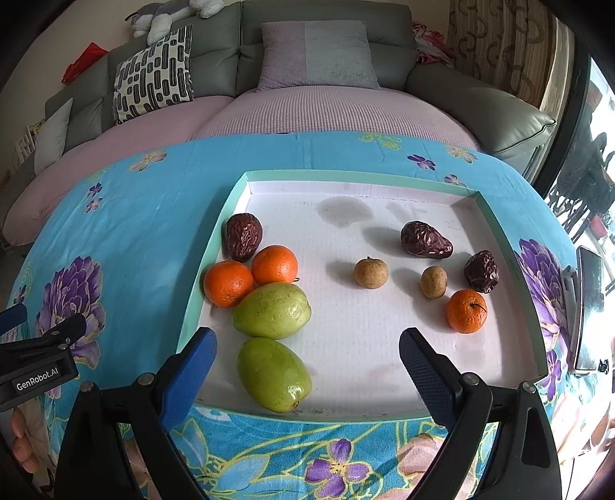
1. What's the z-distance of pixel (300, 404) from the camera (mm)? Roughly is fine.
Roughly 142 mm
2. What's the z-distance of pixel (491, 302) from the camera (mm)? Roughly is fine.
Roughly 177 mm
3. What's the z-distance of pixel (472, 100) from the camera (mm)? Roughly is fine.
Roughly 436 mm
4. What's the z-distance of pixel (483, 305) from the camera (mm)? Roughly is fine.
Roughly 146 mm
5. What's the z-distance of pixel (361, 101) from the camera (mm)? Roughly is fine.
Roughly 494 mm
6. What's the z-distance of pixel (317, 177) from the camera (mm)? Roughly is fine.
Roughly 253 mm
7. does pixel (466, 277) exceed 92 mm in distance from the camera
Reply YES or NO.
YES
